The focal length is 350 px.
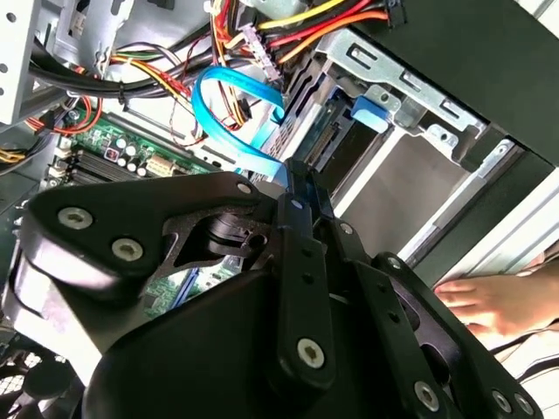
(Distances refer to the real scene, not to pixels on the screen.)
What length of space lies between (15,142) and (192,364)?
1.107 feet

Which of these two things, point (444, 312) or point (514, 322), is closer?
point (444, 312)

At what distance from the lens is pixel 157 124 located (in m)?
0.302

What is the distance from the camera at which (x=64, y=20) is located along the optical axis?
21.3 centimetres

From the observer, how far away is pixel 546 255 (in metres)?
0.410

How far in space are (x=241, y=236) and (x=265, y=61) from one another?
6.6 centimetres

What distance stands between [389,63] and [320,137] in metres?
0.046

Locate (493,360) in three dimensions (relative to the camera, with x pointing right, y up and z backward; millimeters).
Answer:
(59, -42, -94)

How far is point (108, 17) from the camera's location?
214 millimetres

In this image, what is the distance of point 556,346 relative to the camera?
0.443 metres

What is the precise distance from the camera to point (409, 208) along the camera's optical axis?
217 millimetres

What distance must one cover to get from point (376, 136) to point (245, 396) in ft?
0.439

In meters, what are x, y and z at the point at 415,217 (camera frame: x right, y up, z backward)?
(0.079, -0.006, -0.198)

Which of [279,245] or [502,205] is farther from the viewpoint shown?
[502,205]

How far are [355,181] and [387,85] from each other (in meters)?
0.048

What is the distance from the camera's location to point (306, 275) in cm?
8.5

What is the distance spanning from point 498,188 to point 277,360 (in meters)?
0.145

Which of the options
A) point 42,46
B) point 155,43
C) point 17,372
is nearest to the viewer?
point 42,46

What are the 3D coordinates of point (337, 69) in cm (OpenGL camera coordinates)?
(2.9, 6.8, -17.0)

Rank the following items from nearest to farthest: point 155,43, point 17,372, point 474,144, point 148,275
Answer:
point 148,275 < point 474,144 < point 155,43 < point 17,372

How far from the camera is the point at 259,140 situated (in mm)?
238

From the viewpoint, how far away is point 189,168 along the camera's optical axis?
315mm

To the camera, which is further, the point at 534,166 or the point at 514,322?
the point at 514,322
